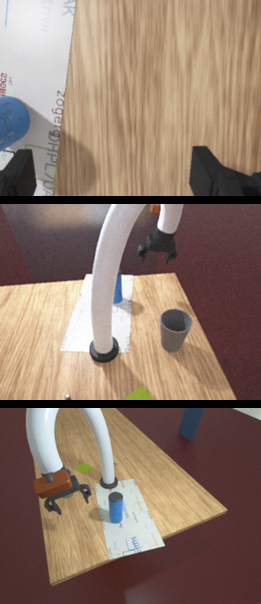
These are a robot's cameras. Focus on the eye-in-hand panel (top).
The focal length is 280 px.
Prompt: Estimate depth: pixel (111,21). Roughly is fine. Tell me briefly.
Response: The estimated depth of pixel (111,21) from the camera is 29 cm.

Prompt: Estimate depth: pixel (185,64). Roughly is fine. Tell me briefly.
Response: The estimated depth of pixel (185,64) from the camera is 29 cm.

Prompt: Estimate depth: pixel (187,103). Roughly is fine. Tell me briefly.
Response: The estimated depth of pixel (187,103) from the camera is 29 cm.

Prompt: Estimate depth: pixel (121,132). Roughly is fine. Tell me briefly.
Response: The estimated depth of pixel (121,132) from the camera is 30 cm.

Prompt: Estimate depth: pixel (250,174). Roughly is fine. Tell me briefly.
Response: The estimated depth of pixel (250,174) from the camera is 30 cm.

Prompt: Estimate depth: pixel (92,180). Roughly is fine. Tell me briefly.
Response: The estimated depth of pixel (92,180) from the camera is 32 cm.

